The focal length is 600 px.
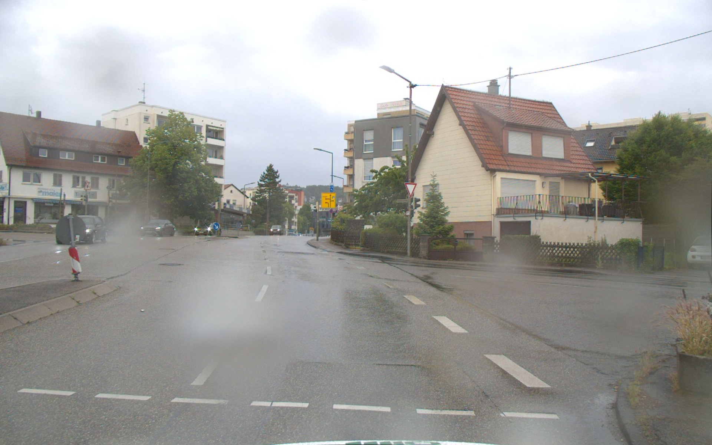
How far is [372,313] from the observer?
1043 cm

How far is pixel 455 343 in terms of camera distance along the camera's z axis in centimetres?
804

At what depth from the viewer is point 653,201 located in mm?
37534

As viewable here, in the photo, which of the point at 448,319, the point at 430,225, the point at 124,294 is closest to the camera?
the point at 448,319

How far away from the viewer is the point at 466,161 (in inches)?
1281

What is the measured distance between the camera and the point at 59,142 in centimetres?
7183

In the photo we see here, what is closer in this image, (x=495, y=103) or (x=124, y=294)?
(x=124, y=294)

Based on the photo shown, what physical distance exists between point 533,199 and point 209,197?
162ft

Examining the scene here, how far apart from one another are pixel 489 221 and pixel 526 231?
7.89ft

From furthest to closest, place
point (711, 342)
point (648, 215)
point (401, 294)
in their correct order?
point (648, 215) → point (401, 294) → point (711, 342)

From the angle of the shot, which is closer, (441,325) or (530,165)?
(441,325)

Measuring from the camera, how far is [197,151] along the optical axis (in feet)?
243

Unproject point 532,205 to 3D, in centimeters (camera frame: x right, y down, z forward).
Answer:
(906, -66, 3173)

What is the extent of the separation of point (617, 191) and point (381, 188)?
15337 mm

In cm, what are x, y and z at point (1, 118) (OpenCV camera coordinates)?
(-4178, -1105, 6934)

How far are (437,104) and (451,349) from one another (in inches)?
1102

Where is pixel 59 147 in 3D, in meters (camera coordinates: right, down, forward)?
(-35.66, -8.04, 70.69)

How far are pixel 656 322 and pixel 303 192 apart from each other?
181 ft

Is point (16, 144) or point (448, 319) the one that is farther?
point (16, 144)

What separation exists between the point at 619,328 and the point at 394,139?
52.9 metres

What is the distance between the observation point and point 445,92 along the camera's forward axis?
33.8 meters

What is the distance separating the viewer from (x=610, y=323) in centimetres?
1010

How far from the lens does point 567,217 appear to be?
28718 mm
